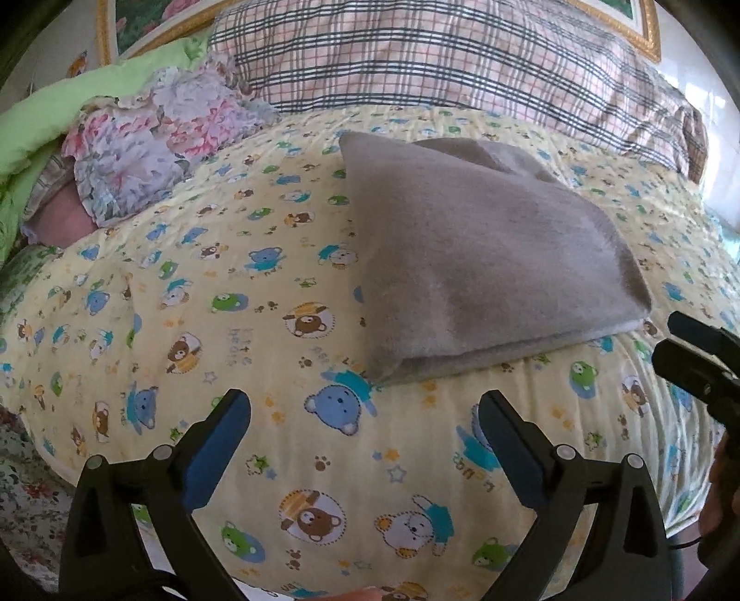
what depth is the yellow bear-print bedspread at column 231, row 296 at
Roughly is fine. Spell it out. -> twenty centimetres
Compared with the spot at column 504, row 525, is the grey knitted garment at column 482, row 260 closer to the camera? True or false? -> false
How far away from the viewer does the spot at column 511, row 277 sit? Roughly is fine. Spell it out. -> fourteen centimetres
What is the depth value of the spot at column 139, row 233? Roughly is fine. Spell it out. -> twenty-nine centimetres
Where along the depth axis is the spot at column 359, row 216, counting from the camera? Roughly is fine. Spell it out. -> nineteen centimetres
